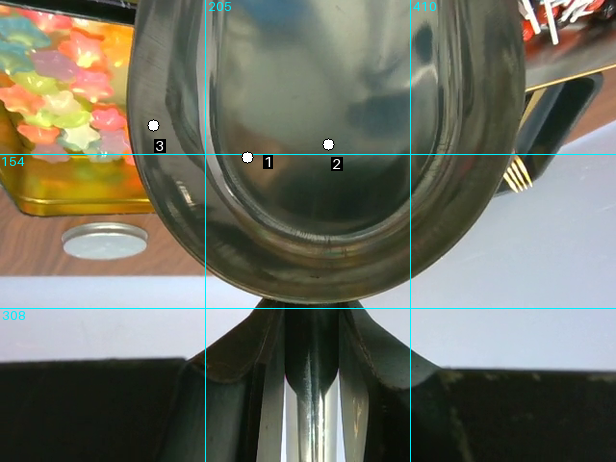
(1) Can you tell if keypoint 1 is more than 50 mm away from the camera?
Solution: yes
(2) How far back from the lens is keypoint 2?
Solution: 122 mm
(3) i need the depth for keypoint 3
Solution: 110 mm
